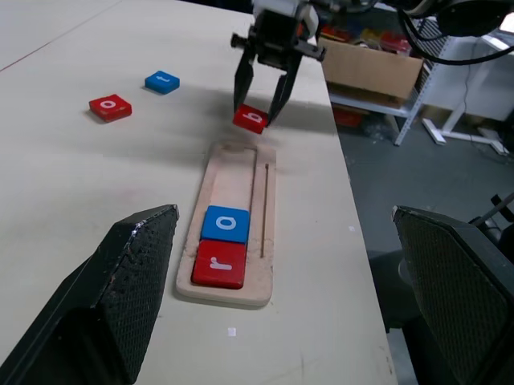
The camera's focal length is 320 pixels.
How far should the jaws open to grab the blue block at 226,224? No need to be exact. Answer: About 3 cm.
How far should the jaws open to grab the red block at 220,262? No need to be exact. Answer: About 3 cm.
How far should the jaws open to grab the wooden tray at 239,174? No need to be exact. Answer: About 6 cm.
